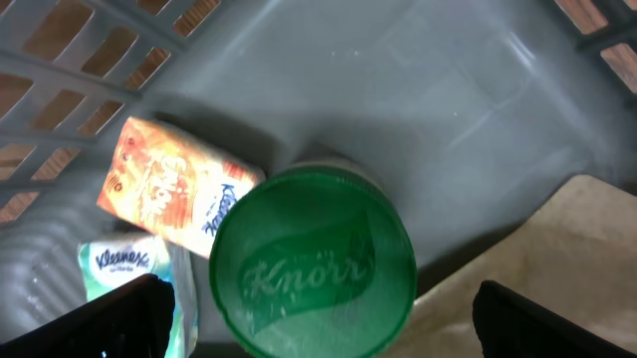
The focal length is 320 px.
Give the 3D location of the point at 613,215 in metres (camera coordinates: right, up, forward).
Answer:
(0.134, -0.016, 0.146)

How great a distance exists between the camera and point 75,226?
202 millimetres

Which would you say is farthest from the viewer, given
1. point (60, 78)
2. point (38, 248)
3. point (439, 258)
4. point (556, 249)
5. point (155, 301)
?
point (38, 248)

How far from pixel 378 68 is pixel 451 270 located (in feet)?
0.397

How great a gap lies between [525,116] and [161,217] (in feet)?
0.650

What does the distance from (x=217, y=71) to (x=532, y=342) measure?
18.3 centimetres

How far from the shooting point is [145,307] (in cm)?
8.6

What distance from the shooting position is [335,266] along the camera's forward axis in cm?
9.8

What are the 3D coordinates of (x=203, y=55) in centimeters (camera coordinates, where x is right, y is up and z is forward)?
(-6.4, 6.9, 17.8)

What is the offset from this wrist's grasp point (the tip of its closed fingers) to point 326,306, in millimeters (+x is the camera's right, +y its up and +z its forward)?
(3, -6, 4)

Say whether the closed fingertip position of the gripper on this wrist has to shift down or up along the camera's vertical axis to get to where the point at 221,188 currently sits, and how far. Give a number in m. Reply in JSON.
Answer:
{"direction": "up", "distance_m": 0.029}

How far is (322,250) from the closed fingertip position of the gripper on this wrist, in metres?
0.013

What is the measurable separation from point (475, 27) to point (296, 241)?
0.491 ft

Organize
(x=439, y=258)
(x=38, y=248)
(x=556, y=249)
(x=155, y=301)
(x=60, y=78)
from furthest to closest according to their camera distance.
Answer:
(x=38, y=248), (x=439, y=258), (x=556, y=249), (x=60, y=78), (x=155, y=301)

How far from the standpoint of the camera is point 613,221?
5.71 inches

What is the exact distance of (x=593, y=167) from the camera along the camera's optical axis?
16.7cm

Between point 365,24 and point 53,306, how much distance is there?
0.265 m

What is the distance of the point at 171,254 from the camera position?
0.174 metres

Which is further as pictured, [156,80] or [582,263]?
[156,80]

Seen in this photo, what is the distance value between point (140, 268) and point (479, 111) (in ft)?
0.656

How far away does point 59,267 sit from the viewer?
20.7 cm

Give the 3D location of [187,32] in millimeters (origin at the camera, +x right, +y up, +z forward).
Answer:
(-66, 74, 162)

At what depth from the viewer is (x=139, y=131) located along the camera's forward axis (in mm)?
163

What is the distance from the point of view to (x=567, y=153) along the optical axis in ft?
0.556

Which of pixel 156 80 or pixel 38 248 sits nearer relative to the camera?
pixel 156 80

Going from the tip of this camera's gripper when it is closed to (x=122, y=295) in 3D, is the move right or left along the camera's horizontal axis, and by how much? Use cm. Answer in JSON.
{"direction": "left", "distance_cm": 4.6}

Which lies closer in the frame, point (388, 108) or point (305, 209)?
point (305, 209)
